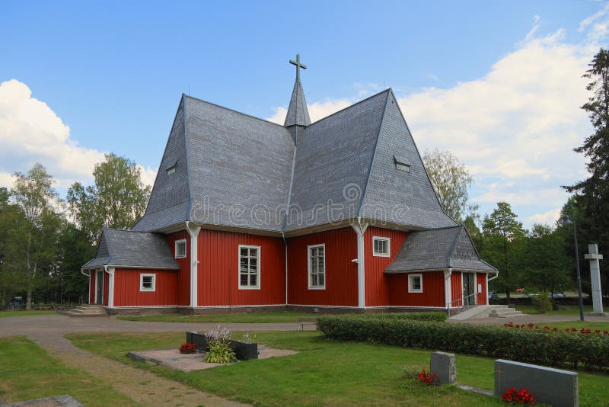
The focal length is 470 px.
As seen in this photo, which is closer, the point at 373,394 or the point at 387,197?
the point at 373,394

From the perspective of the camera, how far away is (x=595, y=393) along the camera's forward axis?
7383 mm

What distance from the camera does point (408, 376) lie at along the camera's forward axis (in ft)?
26.9

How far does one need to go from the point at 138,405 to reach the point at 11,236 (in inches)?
1578

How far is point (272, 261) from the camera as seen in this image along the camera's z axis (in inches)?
1120

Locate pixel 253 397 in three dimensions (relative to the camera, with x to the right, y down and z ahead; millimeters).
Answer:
(-810, 3098, 7477)

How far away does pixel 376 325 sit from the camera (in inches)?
513

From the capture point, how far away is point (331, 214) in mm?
25422

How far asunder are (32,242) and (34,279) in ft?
11.3

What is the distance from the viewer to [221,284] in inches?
1025

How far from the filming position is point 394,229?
2611cm

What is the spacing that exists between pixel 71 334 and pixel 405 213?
1744 cm

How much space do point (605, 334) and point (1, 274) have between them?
43.7 metres

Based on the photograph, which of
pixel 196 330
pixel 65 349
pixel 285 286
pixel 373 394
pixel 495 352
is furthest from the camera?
pixel 285 286

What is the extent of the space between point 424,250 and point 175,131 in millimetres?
17479

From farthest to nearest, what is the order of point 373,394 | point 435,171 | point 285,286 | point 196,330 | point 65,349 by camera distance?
point 435,171 → point 285,286 → point 196,330 → point 65,349 → point 373,394

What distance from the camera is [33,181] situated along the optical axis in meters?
41.5

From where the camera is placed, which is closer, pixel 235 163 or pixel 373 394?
pixel 373 394

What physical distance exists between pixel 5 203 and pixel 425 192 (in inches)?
1828

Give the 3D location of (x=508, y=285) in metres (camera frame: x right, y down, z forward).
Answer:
(16.65, 6.67, 38.09)

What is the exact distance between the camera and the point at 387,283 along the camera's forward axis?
83.5ft

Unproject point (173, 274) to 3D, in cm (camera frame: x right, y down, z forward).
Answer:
(-761, 413, 2711)

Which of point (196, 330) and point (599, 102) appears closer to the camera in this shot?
point (196, 330)
